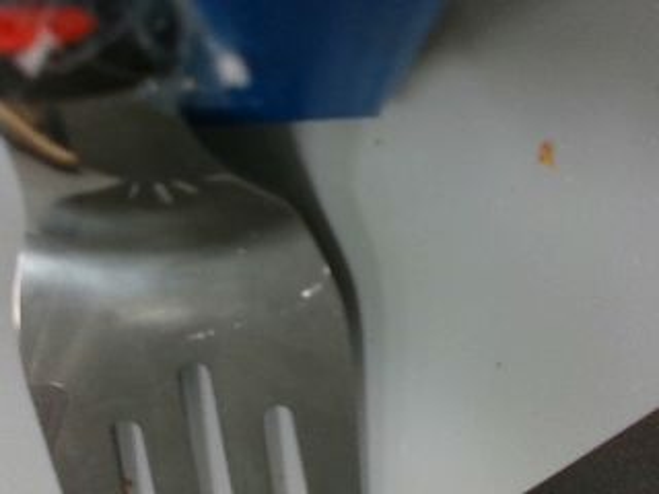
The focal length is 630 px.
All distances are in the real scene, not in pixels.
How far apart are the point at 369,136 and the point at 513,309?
0.033 meters

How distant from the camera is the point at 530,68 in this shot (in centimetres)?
7.9

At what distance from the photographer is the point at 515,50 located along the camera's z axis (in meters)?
0.079

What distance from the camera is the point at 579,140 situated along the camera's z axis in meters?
0.083

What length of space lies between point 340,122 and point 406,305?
0.028m

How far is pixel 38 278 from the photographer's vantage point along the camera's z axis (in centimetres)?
8.0

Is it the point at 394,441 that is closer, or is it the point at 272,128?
the point at 272,128

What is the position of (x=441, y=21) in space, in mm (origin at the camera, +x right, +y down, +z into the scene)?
(12, -27, 77)

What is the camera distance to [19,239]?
0.259 ft

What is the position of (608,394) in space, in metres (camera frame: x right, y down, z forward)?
(0.041, 0.023, 0.098)

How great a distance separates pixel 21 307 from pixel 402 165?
0.052 m

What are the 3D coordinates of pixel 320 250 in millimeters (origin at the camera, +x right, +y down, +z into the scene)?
(-3, 1, 83)

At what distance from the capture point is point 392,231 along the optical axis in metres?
0.086

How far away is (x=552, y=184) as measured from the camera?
0.279 feet

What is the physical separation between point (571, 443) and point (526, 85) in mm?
57

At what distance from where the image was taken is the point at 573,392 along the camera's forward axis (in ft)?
0.319

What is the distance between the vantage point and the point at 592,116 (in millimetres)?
82

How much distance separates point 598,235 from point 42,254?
0.074 metres
